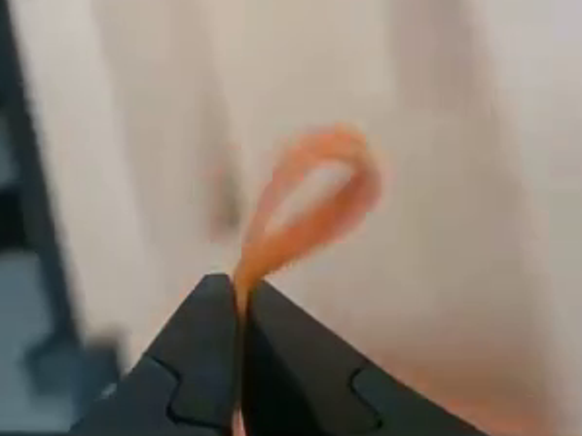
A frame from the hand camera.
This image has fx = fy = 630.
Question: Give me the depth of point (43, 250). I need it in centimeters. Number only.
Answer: 28.1

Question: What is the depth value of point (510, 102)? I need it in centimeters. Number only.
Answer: 21.0

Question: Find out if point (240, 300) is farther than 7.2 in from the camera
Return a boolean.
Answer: false

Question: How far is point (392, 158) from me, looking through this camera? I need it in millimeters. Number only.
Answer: 224

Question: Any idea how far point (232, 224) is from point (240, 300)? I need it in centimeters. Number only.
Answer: 15.3

